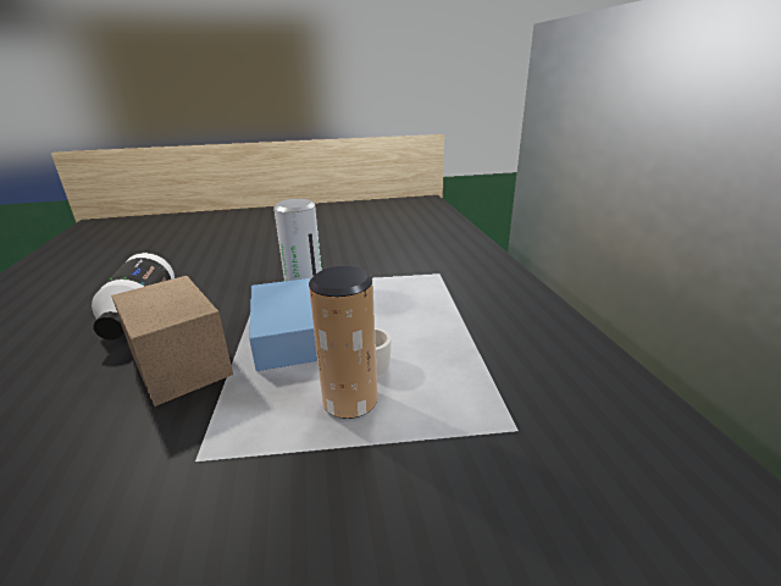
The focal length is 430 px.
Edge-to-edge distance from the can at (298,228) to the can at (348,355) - 19 cm
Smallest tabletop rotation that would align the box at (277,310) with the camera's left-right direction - 75 degrees
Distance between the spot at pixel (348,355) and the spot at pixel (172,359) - 18 cm
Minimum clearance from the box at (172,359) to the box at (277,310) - 2 cm
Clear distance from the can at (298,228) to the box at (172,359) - 12 cm
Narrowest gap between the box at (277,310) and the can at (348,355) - 5 cm
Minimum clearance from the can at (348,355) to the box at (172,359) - 11 cm
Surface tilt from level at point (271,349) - 90 degrees
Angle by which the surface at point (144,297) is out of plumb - 90 degrees
